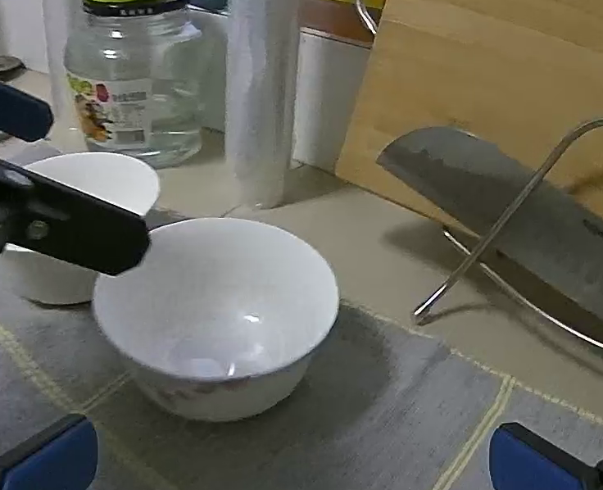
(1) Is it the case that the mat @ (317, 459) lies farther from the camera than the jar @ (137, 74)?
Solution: no
